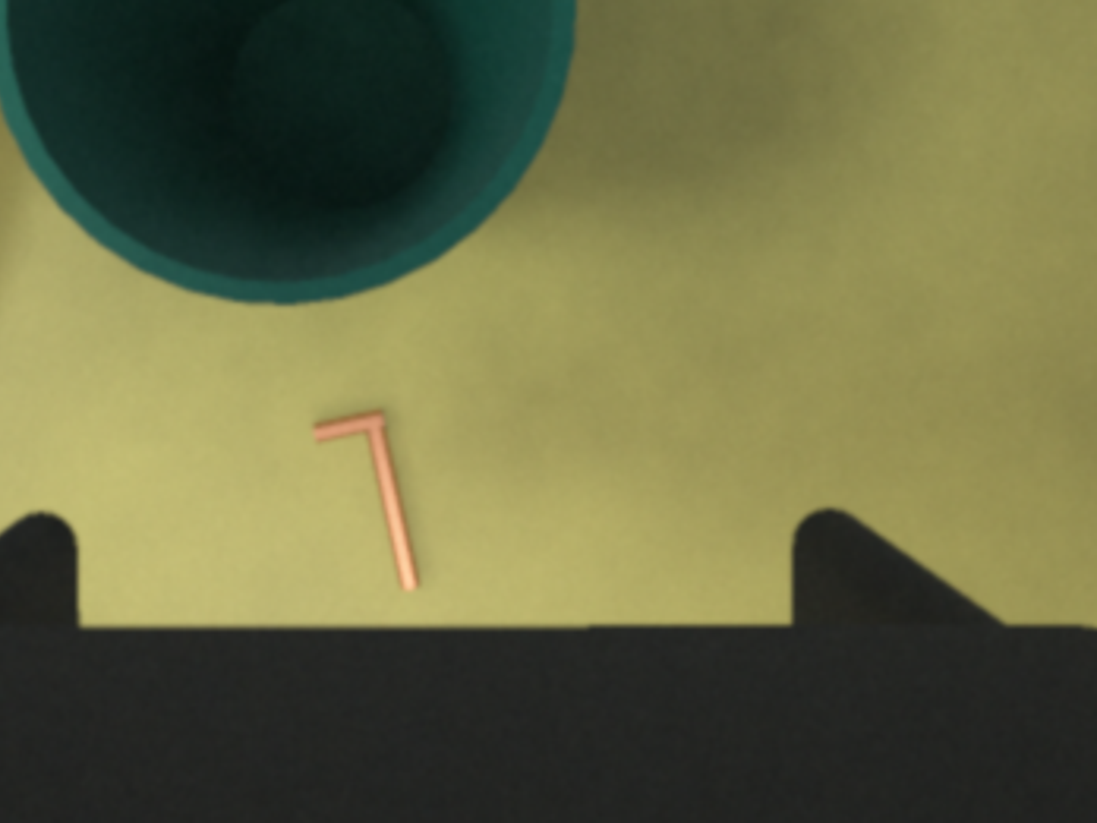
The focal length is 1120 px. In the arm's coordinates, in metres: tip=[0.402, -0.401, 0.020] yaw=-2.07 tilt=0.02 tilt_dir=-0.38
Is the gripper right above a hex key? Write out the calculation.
Hex key: pixel (386, 484)
Spot straight below the gripper: (432, 470)
Error right in the picture ≈ -0.010 m
Error up in the picture ≈ -0.002 m
Picture right, in the arm's axes = (cos(yaw), sin(yaw)) = (cos(-2.07), sin(-2.07)) = (-0.479, -0.878)
Picture up, in the arm's axes = (-sin(yaw), cos(yaw)) = (0.878, -0.479)
Move = error right × picture right + error up × picture up = -0.010 × (-0.479, -0.878) + (-0.002) × (0.878, -0.479) = (0.003, 0.010) m
Target = tip + move = (0.402, -0.401) + (0.003, 0.010) = (0.405, -0.391) m
Distance to move = √(0.003² + 0.010²) = 0.010 m
Lined up (within 0.02 m)? 0.010 < 0.02, so yes
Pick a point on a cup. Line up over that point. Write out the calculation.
Cup: pixel (278, 7)
Spot straight below the gripper: (432, 470)
Error right in the picture ≈ -0.032 m
Error up in the picture ≈ 0.101 m
Picture right, in the arm's axes = (cos(yaw), sin(yaw)) = (cos(-2.07), sin(-2.07)) = (-0.479, -0.878)
Picture up, in the arm's axes = (-sin(yaw), cos(yaw)) = (0.878, -0.479)
Move = error right × picture right + error up × picture up = -0.032 × (-0.479, -0.878) + 0.101 × (0.878, -0.479) = (0.104, -0.020) m
Target = tip + move = (0.402, -0.401) + (0.104, -0.020) = (0.506, -0.421) m
Distance to move = √(0.104² + (-0.020)²) = 0.106 m
Lined up to begin with (within 0.02 m)? 0.106 ≥ 0.02, so no
